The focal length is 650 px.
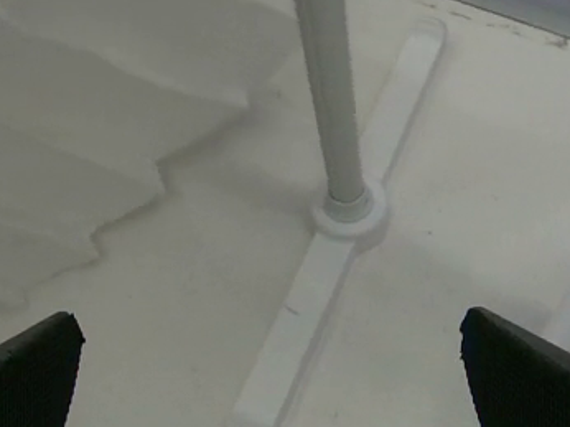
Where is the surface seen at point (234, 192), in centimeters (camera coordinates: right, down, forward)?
(-4.0, -1.7, 51.1)

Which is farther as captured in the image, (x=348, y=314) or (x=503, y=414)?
(x=348, y=314)

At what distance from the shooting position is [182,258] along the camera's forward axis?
1.605 ft

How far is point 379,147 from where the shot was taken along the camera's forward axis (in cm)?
49.2

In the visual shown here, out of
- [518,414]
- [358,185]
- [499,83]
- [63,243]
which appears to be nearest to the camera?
[518,414]

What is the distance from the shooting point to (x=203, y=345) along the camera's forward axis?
17.90 inches

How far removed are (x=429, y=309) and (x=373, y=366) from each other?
2.22 inches

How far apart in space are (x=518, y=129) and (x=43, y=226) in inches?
14.35

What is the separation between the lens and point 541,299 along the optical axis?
440mm

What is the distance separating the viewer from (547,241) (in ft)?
1.505

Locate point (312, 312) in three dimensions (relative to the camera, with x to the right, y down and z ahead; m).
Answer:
(0.018, 0.067, 0.438)

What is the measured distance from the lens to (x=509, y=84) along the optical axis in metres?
0.526

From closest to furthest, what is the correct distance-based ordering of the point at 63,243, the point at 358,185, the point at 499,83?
the point at 358,185, the point at 63,243, the point at 499,83

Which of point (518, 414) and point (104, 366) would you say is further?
point (104, 366)

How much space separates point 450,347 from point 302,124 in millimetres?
213

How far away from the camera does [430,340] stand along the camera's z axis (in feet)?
1.433

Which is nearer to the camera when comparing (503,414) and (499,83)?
(503,414)

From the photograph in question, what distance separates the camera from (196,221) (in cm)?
50.3

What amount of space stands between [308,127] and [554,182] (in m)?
0.192

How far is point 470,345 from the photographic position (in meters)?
0.142

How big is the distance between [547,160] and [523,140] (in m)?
0.024

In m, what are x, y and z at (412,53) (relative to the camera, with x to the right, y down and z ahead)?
(0.103, -0.129, 0.530)

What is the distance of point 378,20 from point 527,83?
5.54 inches
